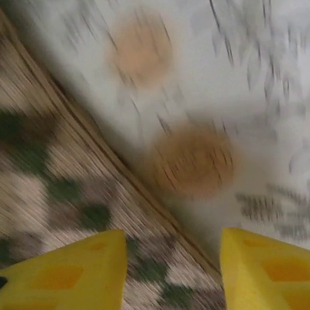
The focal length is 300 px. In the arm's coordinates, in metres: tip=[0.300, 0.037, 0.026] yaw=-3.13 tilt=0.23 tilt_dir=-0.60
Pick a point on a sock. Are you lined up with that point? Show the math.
Sock: at (5, 167)
Where the gripper would land: (177, 226)
Offset right in the picture: about -0.057 m
Offset up in the picture: about 0.021 m
Picture right, in the arm's axes = (cos(yaw), sin(yaw)) = (cos(-3.13), sin(-3.13)) = (-1.000, -0.012)
Picture up, in the arm's axes = (-sin(yaw), cos(yaw)) = (0.012, -1.000)
Move = offset right * picture right + offset up * picture up = -0.057 * (-1.000, -0.012) + 0.021 * (0.012, -1.000) = (0.057, -0.020) m
Goal = tip + move = (0.300, 0.037) + (0.057, -0.020) = (0.357, 0.017) m
Distance to move = sqrt(0.057^2 + (-0.020)^2) = 0.060 m
Lined up (within 0.02 m)? 0.060 >= 0.02, so no
